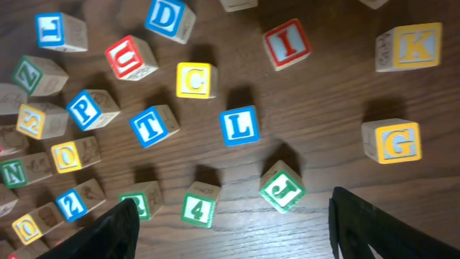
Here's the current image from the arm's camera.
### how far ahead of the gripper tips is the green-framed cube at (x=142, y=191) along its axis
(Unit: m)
Looks like 0.11 m.

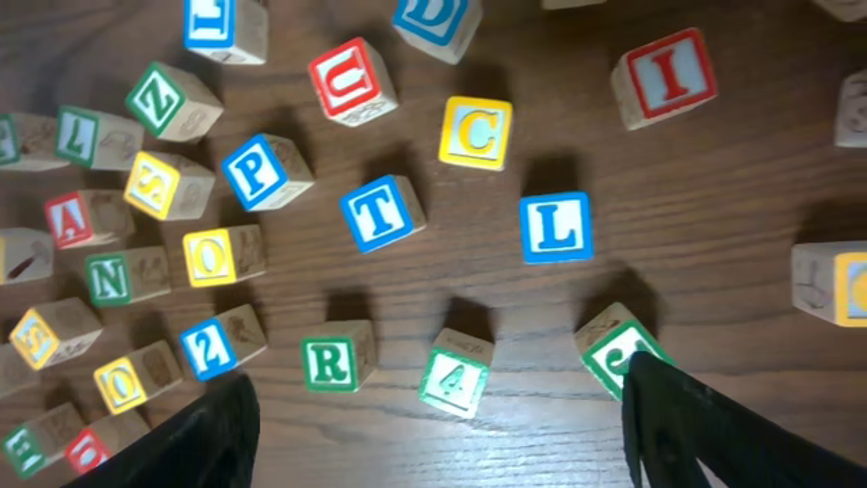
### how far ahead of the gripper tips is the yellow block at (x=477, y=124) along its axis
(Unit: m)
Looks like 0.13 m.

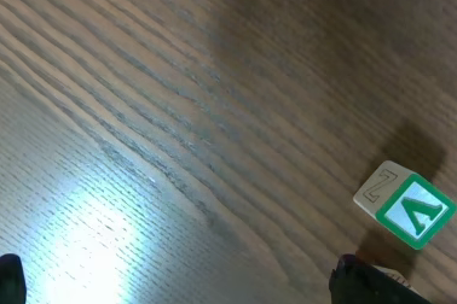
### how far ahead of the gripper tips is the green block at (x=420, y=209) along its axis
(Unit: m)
Looks like 0.09 m.

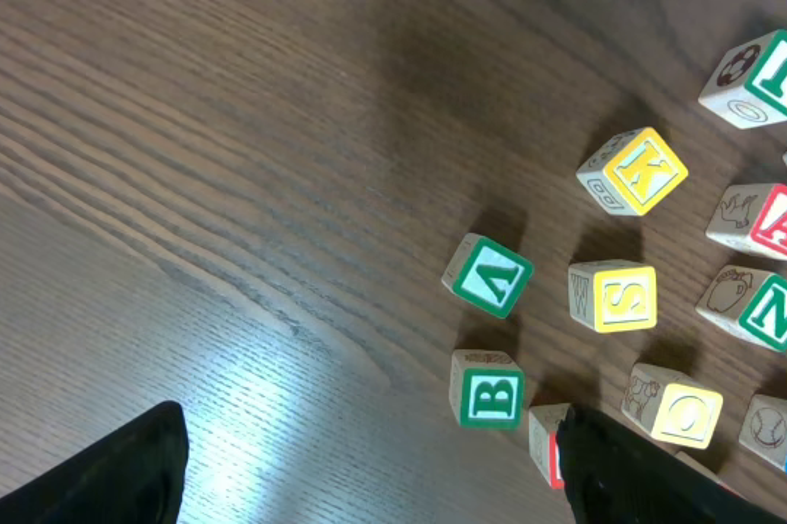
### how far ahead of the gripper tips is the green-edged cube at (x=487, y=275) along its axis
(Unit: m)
Looks like 0.13 m.

